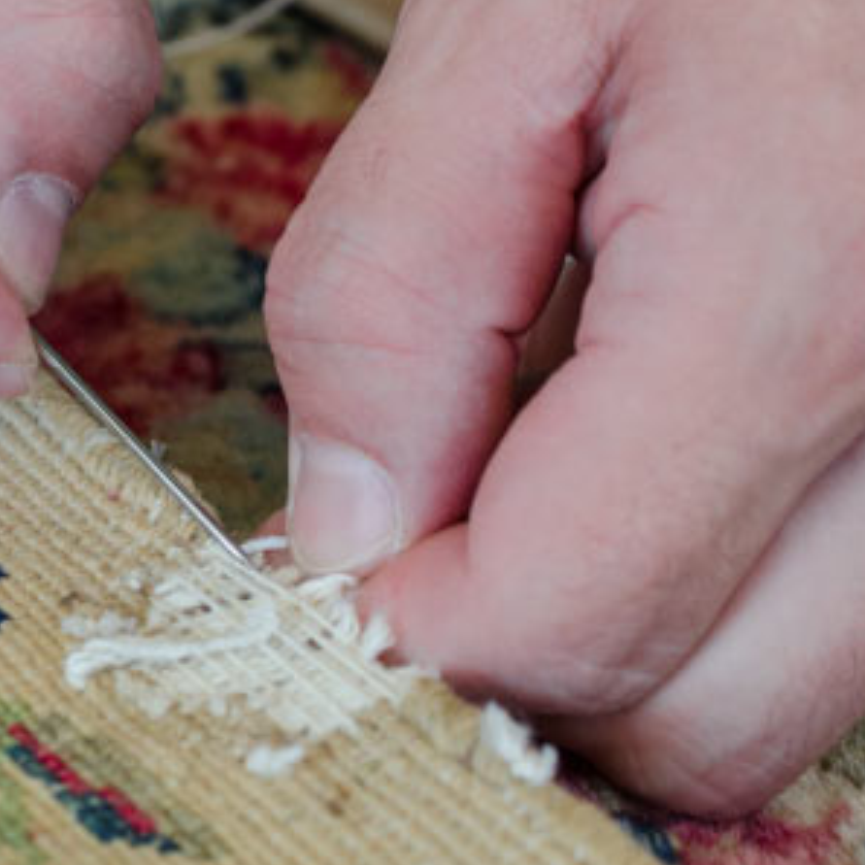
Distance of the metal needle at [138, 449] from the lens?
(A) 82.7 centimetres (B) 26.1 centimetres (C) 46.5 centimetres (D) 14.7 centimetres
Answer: B
